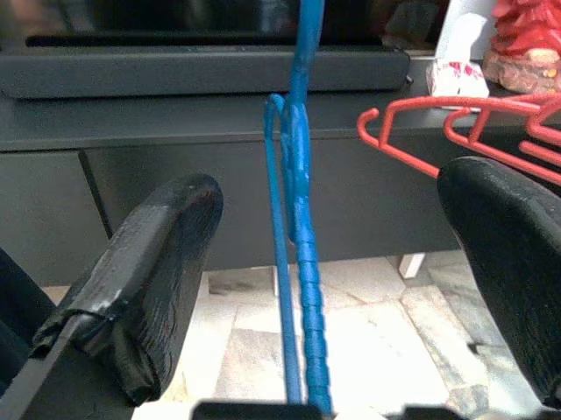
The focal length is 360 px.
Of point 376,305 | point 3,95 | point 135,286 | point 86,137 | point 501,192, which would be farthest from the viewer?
point 376,305

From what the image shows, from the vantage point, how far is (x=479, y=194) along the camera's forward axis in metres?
0.086

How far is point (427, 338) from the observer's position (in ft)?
3.033

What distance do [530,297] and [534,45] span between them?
36.08 inches

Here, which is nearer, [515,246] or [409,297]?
[515,246]

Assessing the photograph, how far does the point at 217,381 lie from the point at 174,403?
0.328 feet

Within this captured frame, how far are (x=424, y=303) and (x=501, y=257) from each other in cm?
103.7

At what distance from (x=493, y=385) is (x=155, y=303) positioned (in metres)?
1.012

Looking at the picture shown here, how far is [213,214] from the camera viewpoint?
0.097 m

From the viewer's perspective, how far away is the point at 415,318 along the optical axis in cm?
96.9

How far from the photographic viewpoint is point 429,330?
944 mm

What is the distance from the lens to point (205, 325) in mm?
922

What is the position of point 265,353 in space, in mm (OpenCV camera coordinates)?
(-47, 370, 870)

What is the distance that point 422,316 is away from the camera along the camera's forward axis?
3.209ft

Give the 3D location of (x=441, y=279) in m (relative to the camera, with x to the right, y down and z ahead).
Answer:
(0.477, 0.233, 1.083)

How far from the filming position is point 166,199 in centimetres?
7.6

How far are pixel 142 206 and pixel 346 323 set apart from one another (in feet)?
3.126

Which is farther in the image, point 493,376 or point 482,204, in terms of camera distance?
point 493,376

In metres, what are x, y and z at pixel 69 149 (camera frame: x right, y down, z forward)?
(-0.345, -0.086, 0.570)

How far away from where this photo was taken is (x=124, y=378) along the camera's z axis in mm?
62

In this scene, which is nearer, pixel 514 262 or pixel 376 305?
pixel 514 262

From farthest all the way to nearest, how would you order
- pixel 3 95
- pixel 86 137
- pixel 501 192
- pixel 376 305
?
pixel 376 305
pixel 3 95
pixel 86 137
pixel 501 192
